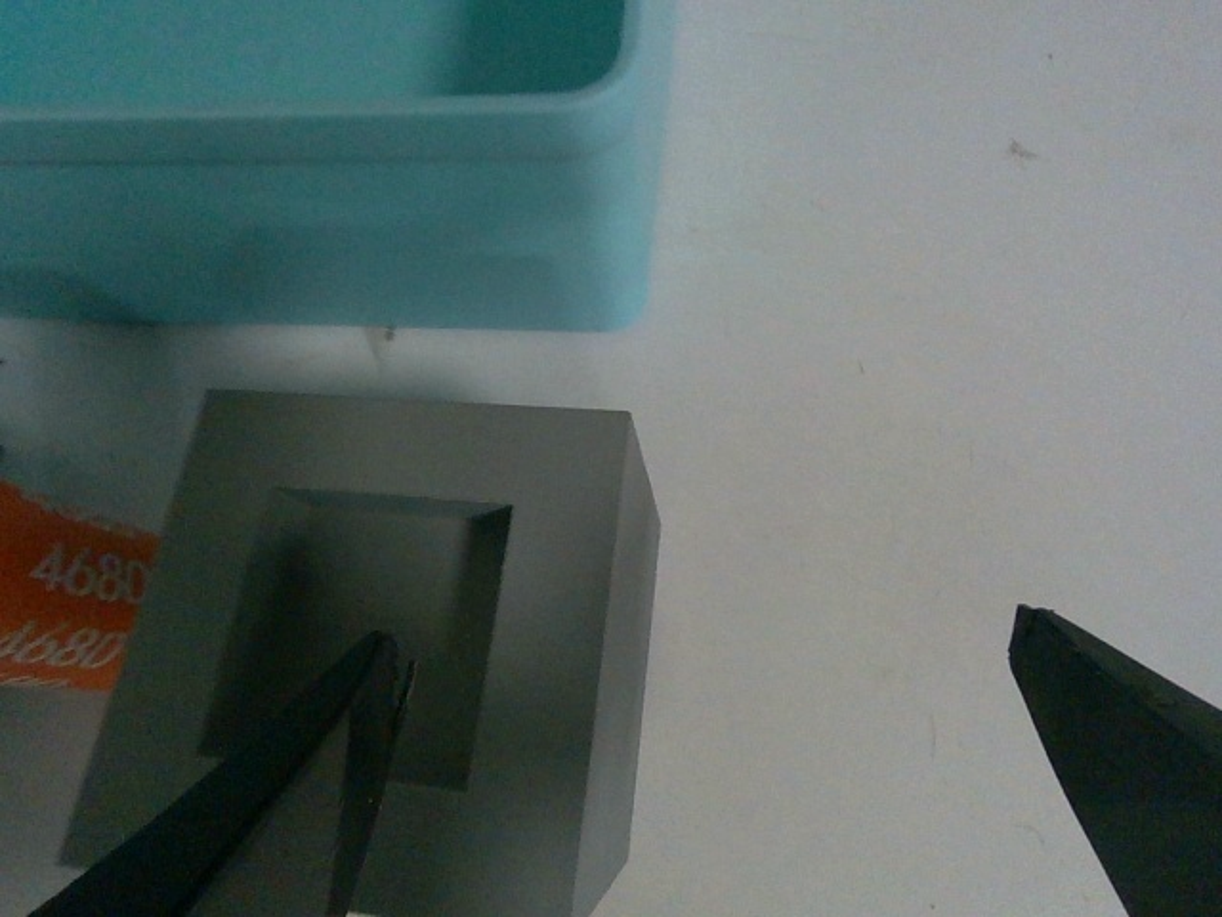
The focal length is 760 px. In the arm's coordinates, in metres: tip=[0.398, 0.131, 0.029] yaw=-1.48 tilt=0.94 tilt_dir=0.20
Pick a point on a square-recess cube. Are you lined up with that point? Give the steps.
Square-recess cube: pixel (573, 554)
Going straight down, the gripper lands at: (697, 719)
Offset right in the picture ≈ -0.020 m
Offset up in the picture ≈ 0.021 m
Picture right, in the arm's axes = (cos(yaw), sin(yaw)) = (cos(-1.48), sin(-1.48)) = (0.091, -0.996)
Picture up, in the arm's axes = (-sin(yaw), cos(yaw)) = (0.996, 0.091)
Move = offset right × picture right + offset up × picture up = -0.020 × (0.091, -0.996) + 0.021 × (0.996, 0.091) = (0.019, 0.022) m
Goal = tip + move = (0.398, 0.131) + (0.019, 0.022) = (0.417, 0.153) m
Length of the move = √(0.019² + 0.022²) = 0.029 m
Lined up (within 0.02 m)? 0.029 ≥ 0.02, so no
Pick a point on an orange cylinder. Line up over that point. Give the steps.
Orange cylinder: pixel (67, 602)
Going straight down, the gripper lands at: (697, 719)
Offset right in the picture ≈ -0.148 m
Offset up in the picture ≈ 0.020 m
Picture right, in the arm's axes = (cos(yaw), sin(yaw)) = (cos(-1.48), sin(-1.48)) = (0.091, -0.996)
Picture up, in the arm's axes = (-sin(yaw), cos(yaw)) = (0.996, 0.091)
Move = offset right × picture right + offset up × picture up = -0.148 × (0.091, -0.996) + 0.020 × (0.996, 0.091) = (0.006, 0.149) m
Goal = tip + move = (0.398, 0.131) + (0.006, 0.149) = (0.404, 0.280) m
Length of the move = √(0.006² + 0.149²) = 0.149 m
Lined up before moving (within 0.02 m)? 0.149 ≥ 0.02, so no
